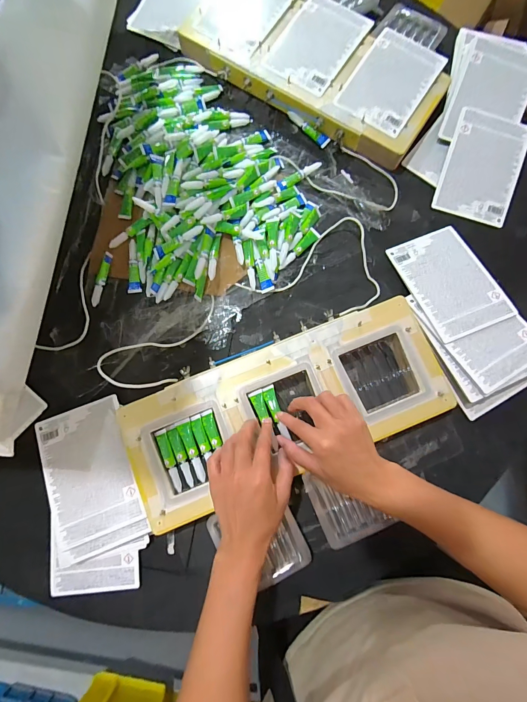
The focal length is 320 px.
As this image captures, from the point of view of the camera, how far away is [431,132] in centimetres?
53.1

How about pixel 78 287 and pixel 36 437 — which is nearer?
pixel 36 437

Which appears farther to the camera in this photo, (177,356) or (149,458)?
(177,356)

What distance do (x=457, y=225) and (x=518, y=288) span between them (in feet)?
0.454

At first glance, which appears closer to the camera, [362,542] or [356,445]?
[356,445]

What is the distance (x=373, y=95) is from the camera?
50.4cm

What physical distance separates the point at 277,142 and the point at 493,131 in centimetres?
34.2

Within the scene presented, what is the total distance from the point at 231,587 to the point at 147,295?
1.258 ft

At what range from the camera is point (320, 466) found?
14.20 inches

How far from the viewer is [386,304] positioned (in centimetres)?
45.1

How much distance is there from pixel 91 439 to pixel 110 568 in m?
0.169

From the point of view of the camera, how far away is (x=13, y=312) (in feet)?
1.086

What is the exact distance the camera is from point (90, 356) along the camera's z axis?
481mm

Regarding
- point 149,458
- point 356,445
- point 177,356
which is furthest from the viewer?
point 177,356

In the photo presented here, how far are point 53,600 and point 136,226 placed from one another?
0.524 metres

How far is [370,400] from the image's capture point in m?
0.445

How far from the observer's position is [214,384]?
431 mm

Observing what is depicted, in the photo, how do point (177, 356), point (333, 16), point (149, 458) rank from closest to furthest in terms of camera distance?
point (149, 458), point (177, 356), point (333, 16)

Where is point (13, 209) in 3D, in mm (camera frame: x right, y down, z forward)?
(-261, -148, 338)

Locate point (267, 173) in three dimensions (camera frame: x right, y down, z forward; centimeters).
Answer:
(0.6, -27.9, 50.8)

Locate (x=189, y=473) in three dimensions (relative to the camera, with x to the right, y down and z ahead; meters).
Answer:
(-0.096, 0.159, 0.420)

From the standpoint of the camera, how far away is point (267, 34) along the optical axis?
1.708ft

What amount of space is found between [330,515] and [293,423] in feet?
0.488
